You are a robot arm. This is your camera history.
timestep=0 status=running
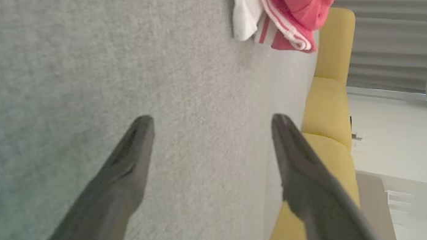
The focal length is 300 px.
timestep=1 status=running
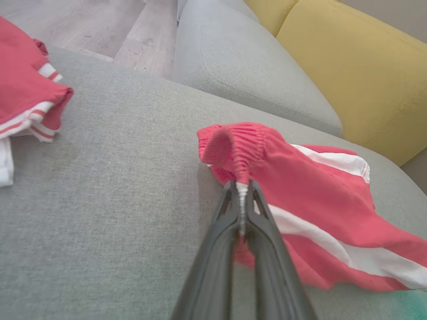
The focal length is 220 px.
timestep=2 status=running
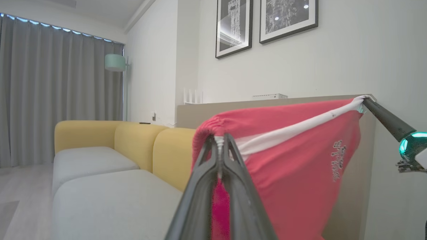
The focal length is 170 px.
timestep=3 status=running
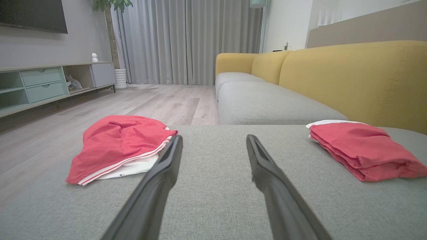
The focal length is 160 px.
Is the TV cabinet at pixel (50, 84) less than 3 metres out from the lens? yes
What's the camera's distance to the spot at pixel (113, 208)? ~0.22 metres
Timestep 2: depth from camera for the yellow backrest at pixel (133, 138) ~1.75 metres
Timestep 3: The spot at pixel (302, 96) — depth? ~1.05 metres
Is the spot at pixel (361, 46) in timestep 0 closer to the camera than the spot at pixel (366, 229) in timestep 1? no
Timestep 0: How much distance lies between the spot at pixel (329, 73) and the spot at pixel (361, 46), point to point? ~0.98 metres
